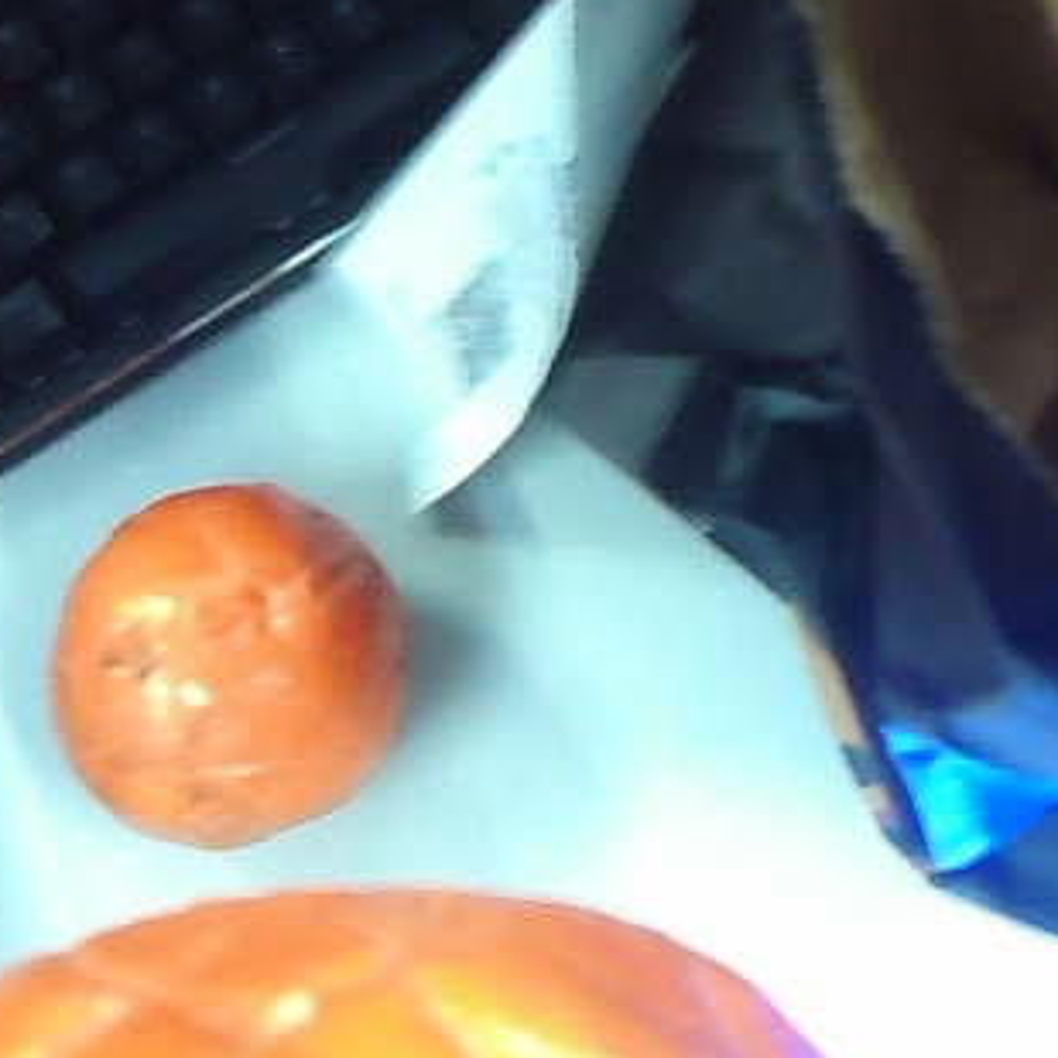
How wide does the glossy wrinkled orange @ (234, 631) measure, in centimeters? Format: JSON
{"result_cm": 7.1}
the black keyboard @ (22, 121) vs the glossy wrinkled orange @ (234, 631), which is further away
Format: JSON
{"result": "black keyboard"}
